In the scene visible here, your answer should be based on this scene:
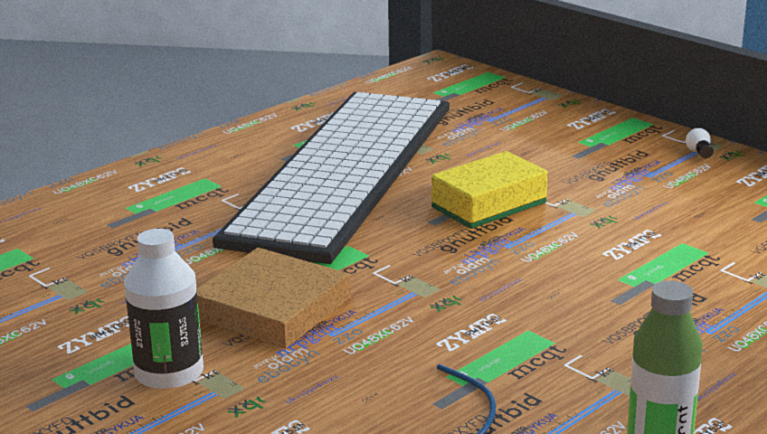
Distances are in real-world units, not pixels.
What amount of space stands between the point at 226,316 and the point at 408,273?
19.9 centimetres

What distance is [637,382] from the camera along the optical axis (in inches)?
40.65

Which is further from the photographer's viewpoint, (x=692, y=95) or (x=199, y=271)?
(x=692, y=95)

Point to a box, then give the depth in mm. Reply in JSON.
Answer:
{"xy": [272, 297], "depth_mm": 1252}

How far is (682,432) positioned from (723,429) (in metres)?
0.076

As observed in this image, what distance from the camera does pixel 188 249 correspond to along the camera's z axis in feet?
4.593

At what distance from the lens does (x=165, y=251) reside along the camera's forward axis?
1.128 m

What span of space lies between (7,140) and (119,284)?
2706 mm

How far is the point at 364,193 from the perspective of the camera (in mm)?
1475

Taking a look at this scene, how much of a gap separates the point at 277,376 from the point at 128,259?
277mm

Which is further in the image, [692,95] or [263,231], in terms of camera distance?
[692,95]

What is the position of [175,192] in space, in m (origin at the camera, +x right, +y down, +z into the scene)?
(-0.233, -0.028, 1.526)

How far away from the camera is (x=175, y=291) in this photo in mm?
1131

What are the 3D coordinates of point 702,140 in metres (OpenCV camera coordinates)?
(0.370, -0.089, 1.575)

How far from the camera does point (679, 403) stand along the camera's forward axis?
102.4cm

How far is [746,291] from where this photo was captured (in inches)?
51.19

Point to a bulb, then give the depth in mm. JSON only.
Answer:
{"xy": [699, 143], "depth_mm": 1574}

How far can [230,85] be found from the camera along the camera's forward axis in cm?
427.0

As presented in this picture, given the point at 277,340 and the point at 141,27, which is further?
the point at 141,27
